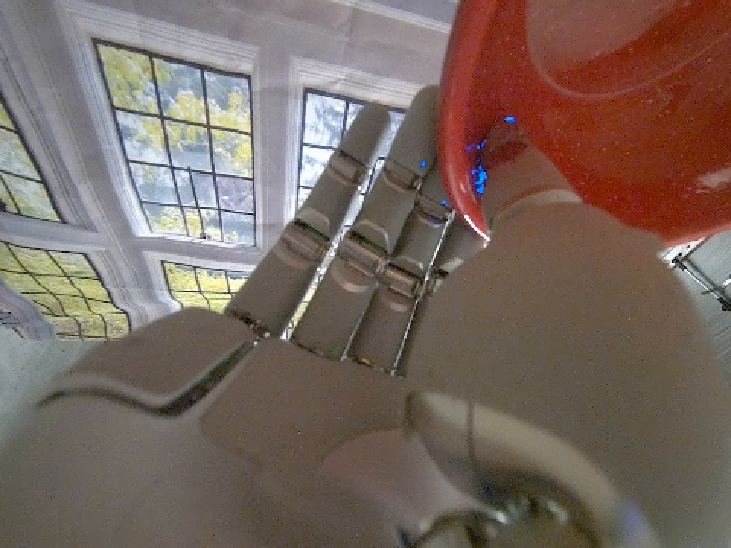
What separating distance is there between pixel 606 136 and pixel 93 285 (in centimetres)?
81.4

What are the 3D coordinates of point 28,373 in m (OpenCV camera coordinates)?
(-0.976, 0.270, 1.023)

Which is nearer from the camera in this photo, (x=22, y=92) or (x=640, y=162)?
(x=640, y=162)

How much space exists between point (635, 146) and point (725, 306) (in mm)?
1926

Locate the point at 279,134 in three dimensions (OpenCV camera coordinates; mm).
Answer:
(-115, -174, 473)

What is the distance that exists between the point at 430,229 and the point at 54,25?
19.37 inches

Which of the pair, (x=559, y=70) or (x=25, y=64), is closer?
(x=559, y=70)

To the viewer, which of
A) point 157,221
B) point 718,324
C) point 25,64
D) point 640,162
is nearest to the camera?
point 640,162

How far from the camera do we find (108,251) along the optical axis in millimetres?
600

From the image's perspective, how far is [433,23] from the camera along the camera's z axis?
40.9 centimetres

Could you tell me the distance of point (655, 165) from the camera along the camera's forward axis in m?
0.136

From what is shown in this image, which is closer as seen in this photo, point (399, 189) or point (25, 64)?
point (399, 189)

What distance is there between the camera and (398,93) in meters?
0.453

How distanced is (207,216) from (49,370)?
3.261 ft

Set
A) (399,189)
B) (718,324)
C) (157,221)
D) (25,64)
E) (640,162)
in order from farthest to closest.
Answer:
(718,324), (157,221), (25,64), (640,162), (399,189)

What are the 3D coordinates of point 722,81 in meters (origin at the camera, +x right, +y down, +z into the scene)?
(0.132, -0.065, 0.121)

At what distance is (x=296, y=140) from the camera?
481mm

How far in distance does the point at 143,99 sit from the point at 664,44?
503 millimetres

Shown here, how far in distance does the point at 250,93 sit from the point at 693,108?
1.431 feet

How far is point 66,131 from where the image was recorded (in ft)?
1.482

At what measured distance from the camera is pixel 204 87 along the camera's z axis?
1.404 feet

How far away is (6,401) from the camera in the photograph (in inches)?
37.73

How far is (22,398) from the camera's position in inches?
39.61
